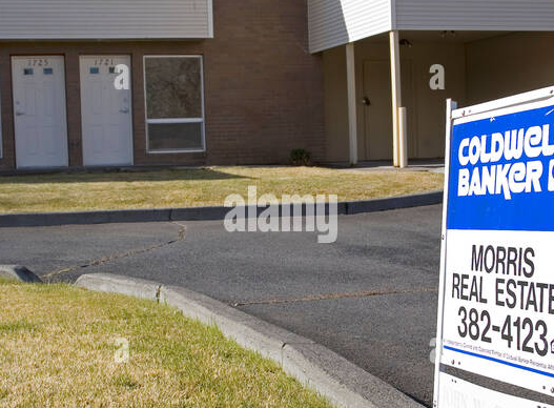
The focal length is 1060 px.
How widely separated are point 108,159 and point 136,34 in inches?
118

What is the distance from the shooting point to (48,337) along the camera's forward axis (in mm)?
6900

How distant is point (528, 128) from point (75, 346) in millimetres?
3581

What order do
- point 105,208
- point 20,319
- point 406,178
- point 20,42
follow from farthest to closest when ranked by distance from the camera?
point 20,42 > point 406,178 > point 105,208 > point 20,319

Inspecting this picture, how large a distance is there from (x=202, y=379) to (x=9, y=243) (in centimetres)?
783

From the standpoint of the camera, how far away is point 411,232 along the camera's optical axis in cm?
1387

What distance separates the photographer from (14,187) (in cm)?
1880

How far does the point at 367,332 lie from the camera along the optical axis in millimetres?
7683

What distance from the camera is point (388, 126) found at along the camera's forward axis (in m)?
29.8

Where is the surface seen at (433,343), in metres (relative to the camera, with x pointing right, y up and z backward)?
(1.10, -0.98, -7.41)

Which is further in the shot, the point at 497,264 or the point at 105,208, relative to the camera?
the point at 105,208

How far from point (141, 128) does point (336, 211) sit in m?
10.3

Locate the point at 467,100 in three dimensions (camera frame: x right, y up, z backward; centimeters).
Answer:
(542, 294, -3039)

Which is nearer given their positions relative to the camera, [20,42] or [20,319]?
[20,319]

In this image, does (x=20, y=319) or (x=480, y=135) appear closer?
(x=480, y=135)

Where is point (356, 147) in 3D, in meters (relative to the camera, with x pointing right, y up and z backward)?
(1.96, 1.37, -26.05)

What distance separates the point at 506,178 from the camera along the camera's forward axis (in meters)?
4.18

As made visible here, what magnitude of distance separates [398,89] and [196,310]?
14.9 meters

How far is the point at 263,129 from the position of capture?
26413 millimetres

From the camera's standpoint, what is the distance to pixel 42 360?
626cm

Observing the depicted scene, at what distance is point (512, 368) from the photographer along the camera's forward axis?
13.2 ft

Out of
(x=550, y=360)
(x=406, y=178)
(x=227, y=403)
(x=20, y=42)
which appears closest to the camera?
(x=550, y=360)

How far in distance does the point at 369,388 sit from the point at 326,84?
22413 mm
